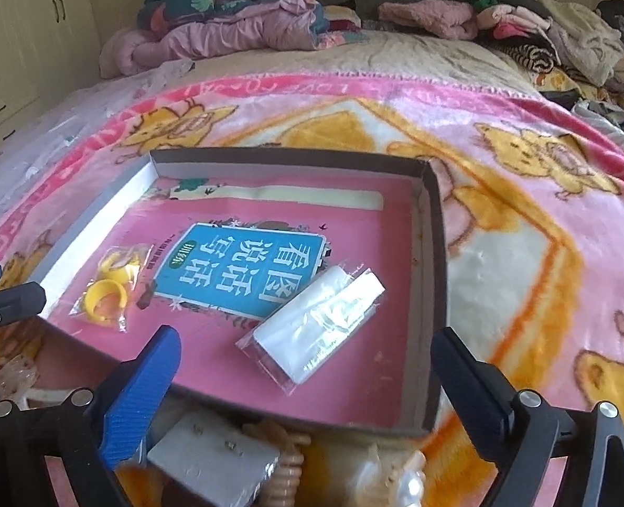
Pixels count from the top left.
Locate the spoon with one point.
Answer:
Spoon not found.
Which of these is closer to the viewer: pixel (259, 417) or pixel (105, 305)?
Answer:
Pixel (259, 417).
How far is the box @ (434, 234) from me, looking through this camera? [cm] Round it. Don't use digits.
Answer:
Twenty-one centimetres.
